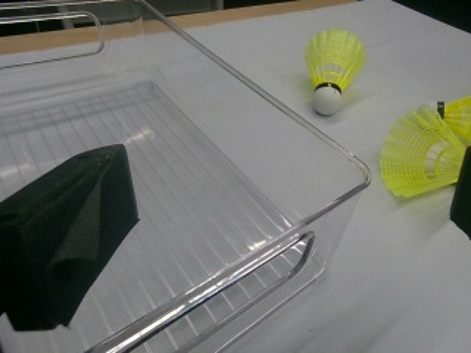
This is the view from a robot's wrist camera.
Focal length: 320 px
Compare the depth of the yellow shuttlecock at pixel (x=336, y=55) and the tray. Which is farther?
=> The yellow shuttlecock.
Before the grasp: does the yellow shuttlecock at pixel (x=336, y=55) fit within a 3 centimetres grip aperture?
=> No.
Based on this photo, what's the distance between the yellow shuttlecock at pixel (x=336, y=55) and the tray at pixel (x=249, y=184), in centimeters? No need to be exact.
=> Approximately 17 centimetres.
